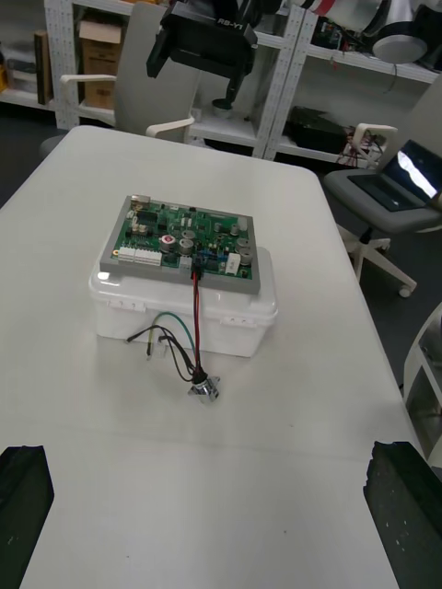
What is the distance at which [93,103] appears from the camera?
243.9cm

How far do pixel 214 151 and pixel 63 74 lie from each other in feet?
5.705

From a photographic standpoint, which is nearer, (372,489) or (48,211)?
(372,489)

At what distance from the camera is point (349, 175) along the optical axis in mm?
1745

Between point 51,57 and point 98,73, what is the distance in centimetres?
27.3

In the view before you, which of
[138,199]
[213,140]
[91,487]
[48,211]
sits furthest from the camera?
[213,140]

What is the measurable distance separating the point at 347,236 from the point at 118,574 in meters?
1.831

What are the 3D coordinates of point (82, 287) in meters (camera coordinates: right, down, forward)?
(-0.220, -0.009, 0.587)

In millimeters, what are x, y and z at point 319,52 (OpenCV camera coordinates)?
(618, -1471, 2183)

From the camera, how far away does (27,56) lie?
228.9 cm

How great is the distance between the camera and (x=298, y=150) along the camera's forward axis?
266.9 cm

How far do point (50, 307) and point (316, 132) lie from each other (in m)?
2.542

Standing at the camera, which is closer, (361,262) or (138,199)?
(138,199)

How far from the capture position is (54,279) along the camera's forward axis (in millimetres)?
589

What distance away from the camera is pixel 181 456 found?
0.425m

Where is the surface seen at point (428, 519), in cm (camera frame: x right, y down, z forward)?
(4.5, 4.9, 7.7)

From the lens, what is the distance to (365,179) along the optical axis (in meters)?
1.737

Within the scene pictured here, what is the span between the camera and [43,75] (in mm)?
2173

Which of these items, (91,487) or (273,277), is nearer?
(91,487)

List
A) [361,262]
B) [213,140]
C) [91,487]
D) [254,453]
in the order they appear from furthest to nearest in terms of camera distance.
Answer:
1. [213,140]
2. [361,262]
3. [254,453]
4. [91,487]

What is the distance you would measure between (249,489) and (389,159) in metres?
1.868

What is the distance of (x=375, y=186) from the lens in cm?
169.3

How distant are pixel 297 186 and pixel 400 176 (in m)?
1.011
